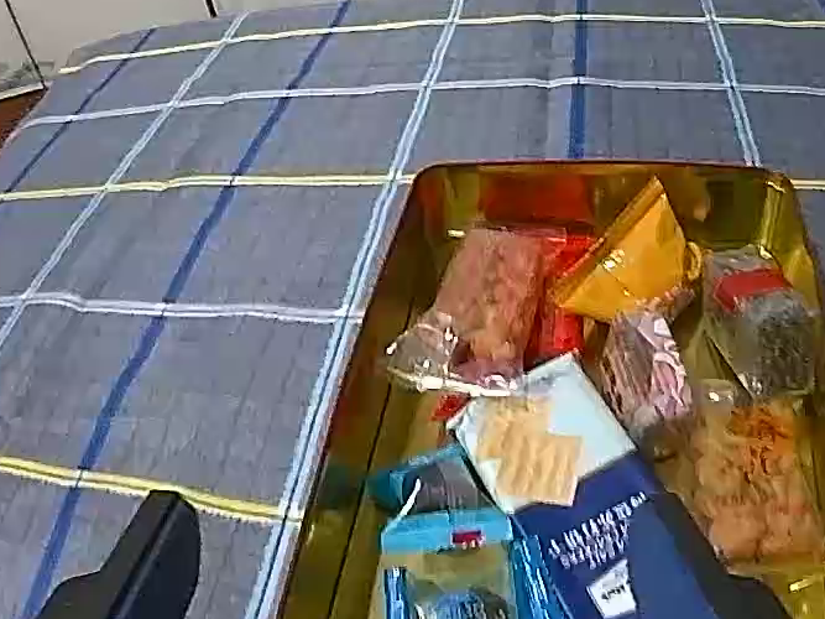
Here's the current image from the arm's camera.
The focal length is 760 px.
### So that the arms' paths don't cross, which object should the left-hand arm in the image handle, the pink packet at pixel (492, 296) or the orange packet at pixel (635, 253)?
the pink packet

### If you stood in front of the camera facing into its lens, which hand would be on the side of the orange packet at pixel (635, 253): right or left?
left

